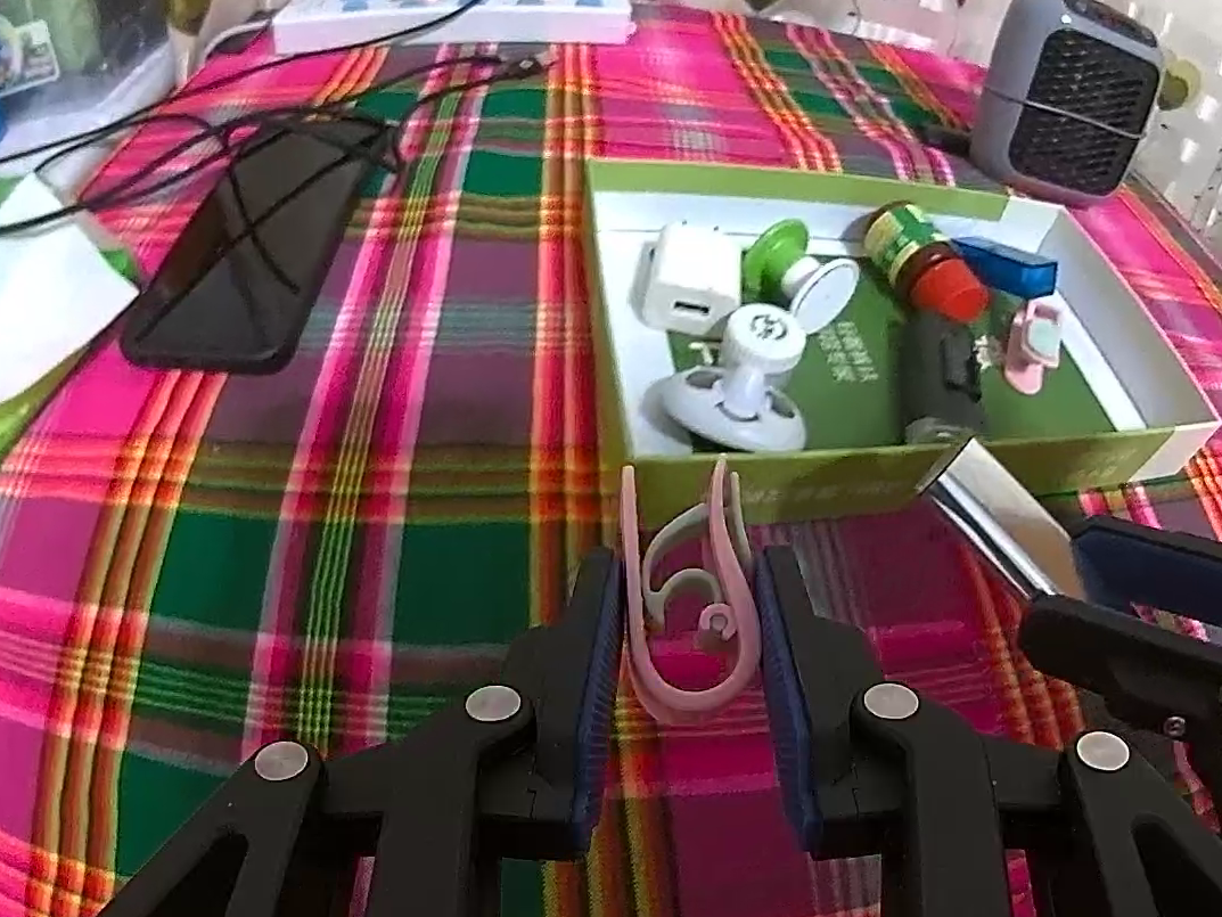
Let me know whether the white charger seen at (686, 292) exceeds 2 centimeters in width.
yes
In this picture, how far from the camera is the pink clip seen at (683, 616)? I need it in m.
roughly 0.123 meters
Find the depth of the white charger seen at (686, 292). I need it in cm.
roughly 24.0 centimeters
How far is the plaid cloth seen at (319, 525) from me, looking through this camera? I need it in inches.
roughly 7.0 inches
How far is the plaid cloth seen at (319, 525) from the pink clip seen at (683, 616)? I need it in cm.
roughly 11.7 centimeters
